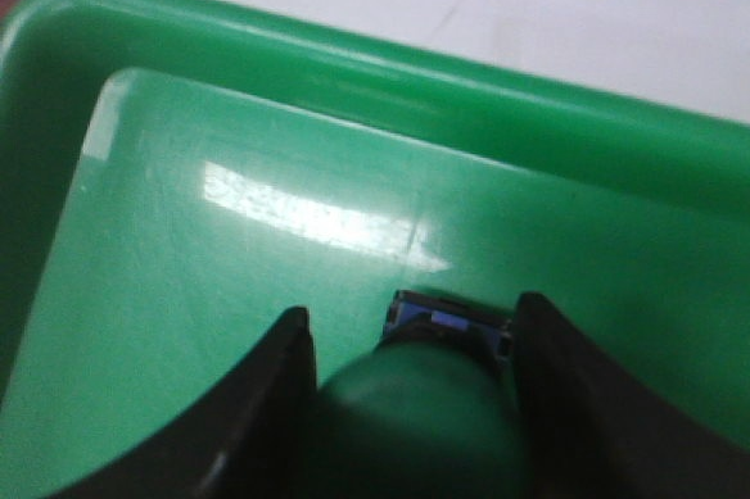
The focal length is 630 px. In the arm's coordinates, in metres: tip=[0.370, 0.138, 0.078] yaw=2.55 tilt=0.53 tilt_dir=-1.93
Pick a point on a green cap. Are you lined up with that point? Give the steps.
Green cap: at (424, 423)
Spot straight below the gripper: (423, 349)
Error right in the image ≈ 0.003 m
Error up in the image ≈ -0.008 m
Image right, in the arm's axes = (cos(yaw), sin(yaw)) = (cos(2.55), sin(2.55)) = (-0.830, 0.558)
Image up, in the arm's axes = (-sin(yaw), cos(yaw)) = (-0.558, -0.830)
Move = error right × image right + error up × image up = 0.003 × (-0.830, 0.558) + (-0.008) × (-0.558, -0.830) = (0.002, 0.008) m
Target = tip + move = (0.370, 0.138) + (0.002, 0.008) = (0.372, 0.146) m
Length of the move = √(0.002² + 0.008²) = 0.008 m
Lined up (within 0.02 m)? 0.008 < 0.02, so yes
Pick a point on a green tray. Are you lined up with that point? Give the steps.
Green tray: at (233, 231)
Spot straight below the gripper: (423, 349)
Error right in the image ≈ -0.064 m
Error up in the image ≈ 0.027 m
Image right, in the arm's axes = (cos(yaw), sin(yaw)) = (cos(2.55), sin(2.55)) = (-0.830, 0.558)
Image up, in the arm's axes = (-sin(yaw), cos(yaw)) = (-0.558, -0.830)
Move = error right × image right + error up × image up = -0.064 × (-0.830, 0.558) + 0.027 × (-0.558, -0.830) = (0.038, -0.058) m
Target = tip + move = (0.370, 0.138) + (0.038, -0.058) = (0.408, 0.080) m
Length of the move = √(0.038² + (-0.058)²) = 0.069 m
Lined up (within 0.02 m)? 0.069 ≥ 0.02, so no
